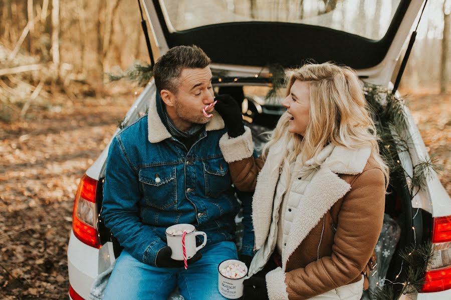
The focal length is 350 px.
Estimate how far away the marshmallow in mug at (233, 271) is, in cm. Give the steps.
Edge pixels: (221, 273), (244, 267)
Real span: about 12.6 cm
Span in pixels = sqrt((244 - 221)^2 + (273 - 267)^2) = 24 px
Distance from the camera = focal length * real span / span in pixels = 350 * 12.6 / 24 = 183.8 cm
